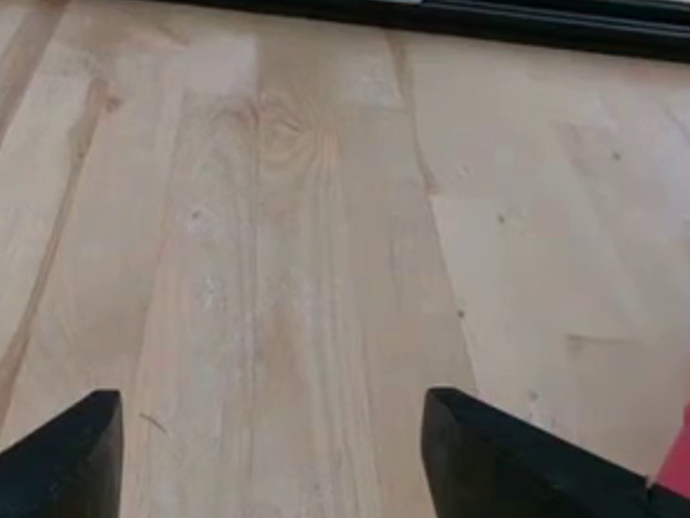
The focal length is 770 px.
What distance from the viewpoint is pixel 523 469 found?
0.083m

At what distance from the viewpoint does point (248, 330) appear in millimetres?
326

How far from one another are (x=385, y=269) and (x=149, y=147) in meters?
0.149

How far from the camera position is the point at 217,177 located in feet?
1.333

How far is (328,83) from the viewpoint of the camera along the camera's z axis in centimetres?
51.1

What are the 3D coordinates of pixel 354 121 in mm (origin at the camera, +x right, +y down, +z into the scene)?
(3, -84, 479)

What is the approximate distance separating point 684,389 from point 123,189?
0.901 ft

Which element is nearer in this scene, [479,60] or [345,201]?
[345,201]

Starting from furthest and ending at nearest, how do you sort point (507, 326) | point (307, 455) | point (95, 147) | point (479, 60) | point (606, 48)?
point (606, 48)
point (479, 60)
point (95, 147)
point (507, 326)
point (307, 455)

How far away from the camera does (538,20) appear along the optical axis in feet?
1.995

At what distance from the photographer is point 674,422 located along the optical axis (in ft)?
1.124

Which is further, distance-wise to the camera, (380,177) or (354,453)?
(380,177)

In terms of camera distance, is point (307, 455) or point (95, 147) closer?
point (307, 455)

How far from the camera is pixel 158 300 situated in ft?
1.075

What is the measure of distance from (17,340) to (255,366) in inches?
3.87

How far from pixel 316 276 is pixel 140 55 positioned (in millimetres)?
230

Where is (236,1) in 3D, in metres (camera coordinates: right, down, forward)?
(-0.082, -0.191, 0.568)

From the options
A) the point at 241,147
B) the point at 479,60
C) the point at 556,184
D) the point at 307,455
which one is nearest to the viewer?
the point at 307,455

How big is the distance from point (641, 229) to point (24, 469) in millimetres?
422

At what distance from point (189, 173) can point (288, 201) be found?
5.5 centimetres

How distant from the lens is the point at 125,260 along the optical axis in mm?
343

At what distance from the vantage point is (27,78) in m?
0.445

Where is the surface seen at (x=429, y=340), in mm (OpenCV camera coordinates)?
(35, 36, 346)
